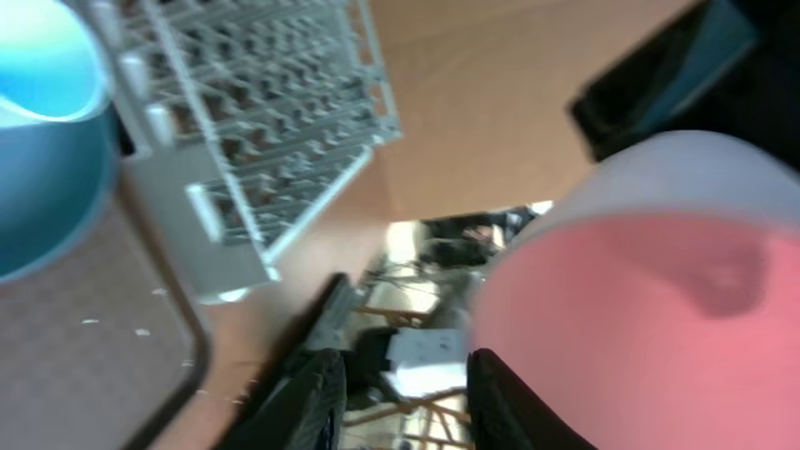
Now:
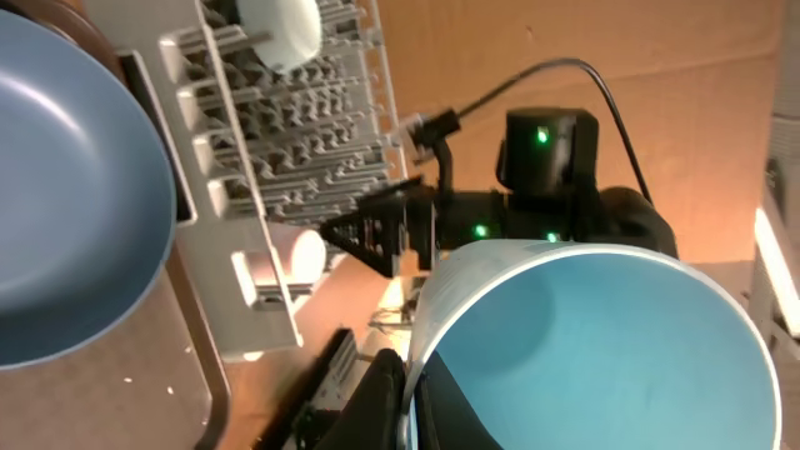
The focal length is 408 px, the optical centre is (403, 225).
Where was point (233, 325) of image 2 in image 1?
[202, 265]
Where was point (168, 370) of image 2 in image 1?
[138, 310]
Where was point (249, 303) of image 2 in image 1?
[213, 238]
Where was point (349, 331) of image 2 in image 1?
[343, 276]
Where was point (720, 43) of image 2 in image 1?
out of view
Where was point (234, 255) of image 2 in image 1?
[189, 188]
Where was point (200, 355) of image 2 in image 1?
[173, 297]
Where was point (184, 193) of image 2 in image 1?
[124, 125]
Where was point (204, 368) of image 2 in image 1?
[180, 309]
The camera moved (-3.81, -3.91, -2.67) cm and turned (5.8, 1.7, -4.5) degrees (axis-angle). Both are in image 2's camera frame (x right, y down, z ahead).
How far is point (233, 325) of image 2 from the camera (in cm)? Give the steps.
In image 1: (202, 265)
Lens distortion: small
With the camera's turn undone = (202, 265) rotated by (-5.8, -1.7, 4.5) degrees = (180, 291)
Parallax in x = 180 - 233 = -53 px
Pixels from centre = 180 - 403 = -223 px
Depth = (focal length * move right - pixels from centre * move ahead) / parallax = (408 * (-3.81) - (-223) * (-2.67)) / (-53) = (-1554.48 - 595.41) / (-53) = -2149.89 / (-53) = 40.6 cm
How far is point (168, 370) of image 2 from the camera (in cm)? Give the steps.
In image 1: (138, 310)
Lens distortion: small
With the camera's turn undone = (138, 310) rotated by (-5.8, -1.7, 4.5) degrees = (106, 334)
Parallax in x = 106 - 168 = -62 px
Pixels from centre = 106 - 403 = -297 px
Depth = (focal length * move right - pixels from centre * move ahead) / parallax = (408 * (-3.81) - (-297) * (-2.67)) / (-62) = (-1554.48 - 792.99) / (-62) = -2347.47 / (-62) = 37.9 cm
